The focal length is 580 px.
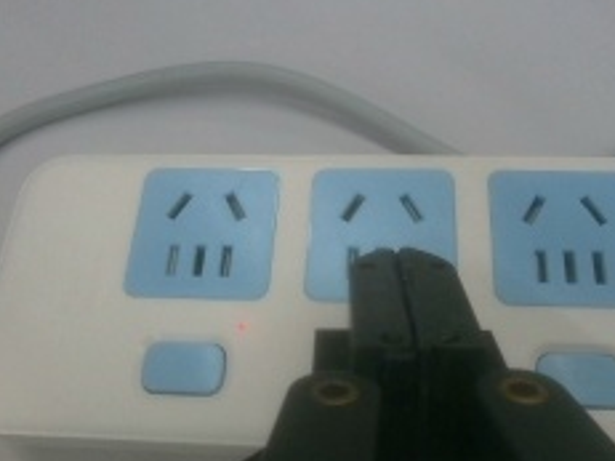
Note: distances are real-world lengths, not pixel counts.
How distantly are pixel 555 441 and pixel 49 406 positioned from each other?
0.351 feet

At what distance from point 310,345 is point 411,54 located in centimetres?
11.4

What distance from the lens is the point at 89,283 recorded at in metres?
0.138

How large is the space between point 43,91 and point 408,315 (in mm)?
169

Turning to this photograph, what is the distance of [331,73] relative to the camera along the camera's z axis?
194mm

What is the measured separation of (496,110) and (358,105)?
0.144 ft

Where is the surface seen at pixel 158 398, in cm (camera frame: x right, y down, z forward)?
(-3.2, 3.6, 12.4)

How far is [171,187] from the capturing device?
0.146 meters

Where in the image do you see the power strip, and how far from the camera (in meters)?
(49, 339), 0.133 meters

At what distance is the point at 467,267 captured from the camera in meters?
0.128

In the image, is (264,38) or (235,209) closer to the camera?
(235,209)

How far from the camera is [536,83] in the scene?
184mm

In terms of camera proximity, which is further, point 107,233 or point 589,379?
point 107,233

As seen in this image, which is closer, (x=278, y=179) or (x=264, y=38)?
(x=278, y=179)

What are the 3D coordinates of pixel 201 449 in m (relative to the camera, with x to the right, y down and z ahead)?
(-0.023, 0.047, 0.124)

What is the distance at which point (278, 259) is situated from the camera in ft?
0.440

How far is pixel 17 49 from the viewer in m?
0.214

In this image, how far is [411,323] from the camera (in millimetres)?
83
